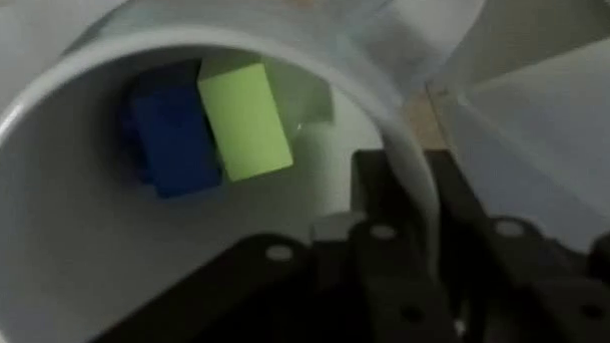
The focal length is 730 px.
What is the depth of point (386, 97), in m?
0.14
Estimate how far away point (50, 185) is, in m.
0.18
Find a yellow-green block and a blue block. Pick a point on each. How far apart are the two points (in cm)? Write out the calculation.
Yellow-green block: at (236, 94), depth ≈ 20.3 cm
Blue block: at (160, 121), depth ≈ 20.4 cm
Gap across the image ≈ 2.2 cm
Depth gap = 20.4 − 20.3 = 0.1 cm
Distance = √(gap across the image² + depth gap²) = √(2.2² + 0.1²) = 2.2 cm
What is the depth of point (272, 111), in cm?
20.5
